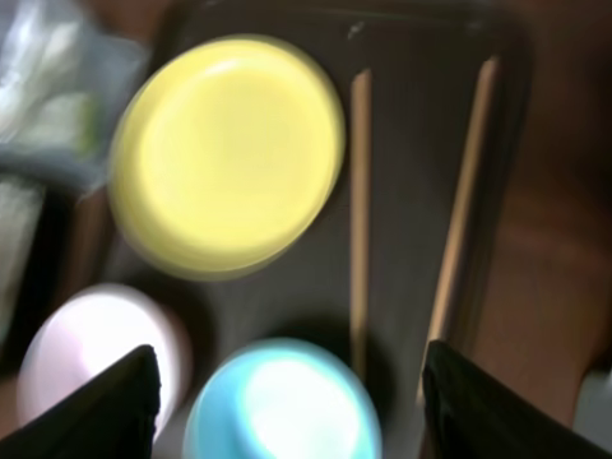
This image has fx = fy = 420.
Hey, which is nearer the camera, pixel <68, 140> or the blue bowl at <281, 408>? It looks like the blue bowl at <281, 408> is nearer.
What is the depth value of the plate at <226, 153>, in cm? Roughly 33.2 centimetres.
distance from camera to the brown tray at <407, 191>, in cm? That's 30.4 centimetres.
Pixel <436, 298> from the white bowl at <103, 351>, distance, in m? It comes to 0.257 metres.
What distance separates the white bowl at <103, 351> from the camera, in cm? Maybe 31.9 centimetres.
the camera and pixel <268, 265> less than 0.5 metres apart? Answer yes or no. yes
